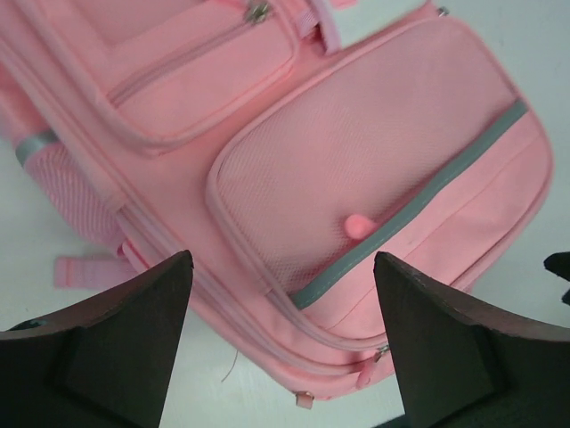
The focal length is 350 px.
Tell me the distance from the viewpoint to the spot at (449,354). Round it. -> Its depth is about 8 cm.
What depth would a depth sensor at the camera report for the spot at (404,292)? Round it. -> The depth is 11 cm.
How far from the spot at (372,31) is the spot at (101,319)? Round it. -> About 22 cm, straight-line.
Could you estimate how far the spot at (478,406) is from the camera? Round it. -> 7 cm, roughly.
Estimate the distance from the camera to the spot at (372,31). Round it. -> 21 cm from the camera.
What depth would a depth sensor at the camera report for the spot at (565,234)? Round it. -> 47 cm, roughly.
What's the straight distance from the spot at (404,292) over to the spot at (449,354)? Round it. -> Around 3 cm, point to point.
